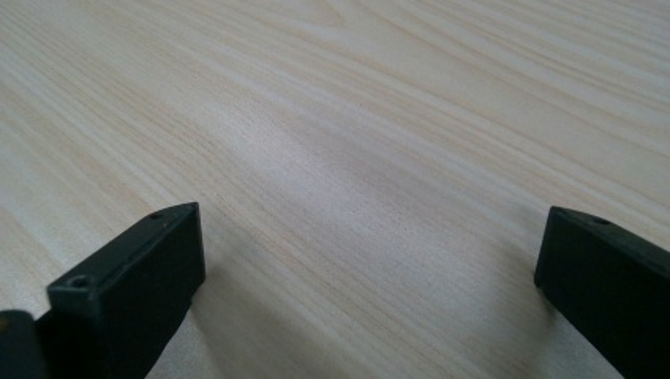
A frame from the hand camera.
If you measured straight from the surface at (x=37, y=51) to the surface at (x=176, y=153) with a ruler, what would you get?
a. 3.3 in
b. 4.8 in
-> a
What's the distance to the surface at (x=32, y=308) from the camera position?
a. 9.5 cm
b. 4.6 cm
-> a
